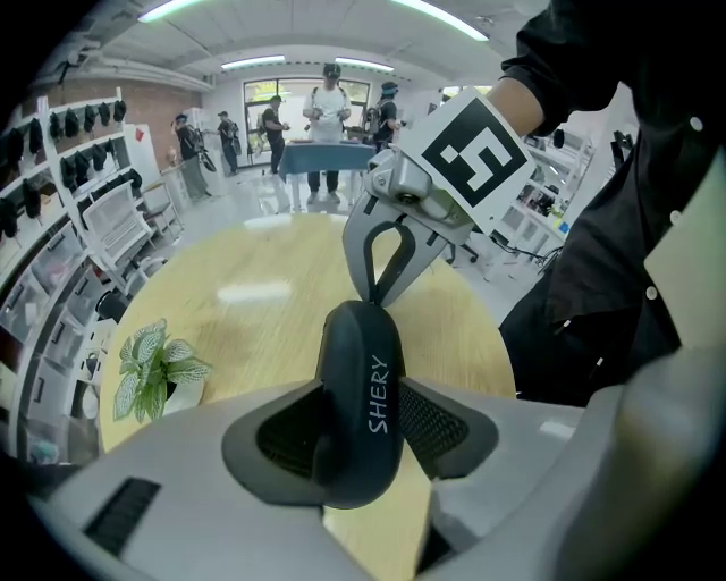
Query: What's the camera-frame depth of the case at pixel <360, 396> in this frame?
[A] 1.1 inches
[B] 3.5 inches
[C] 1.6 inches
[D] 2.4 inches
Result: B
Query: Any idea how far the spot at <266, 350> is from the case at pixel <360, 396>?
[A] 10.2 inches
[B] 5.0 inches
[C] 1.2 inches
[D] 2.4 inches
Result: B
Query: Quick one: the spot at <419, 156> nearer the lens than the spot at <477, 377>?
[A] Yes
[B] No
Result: A
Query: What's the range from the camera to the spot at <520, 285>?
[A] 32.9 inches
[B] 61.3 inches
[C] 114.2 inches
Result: B
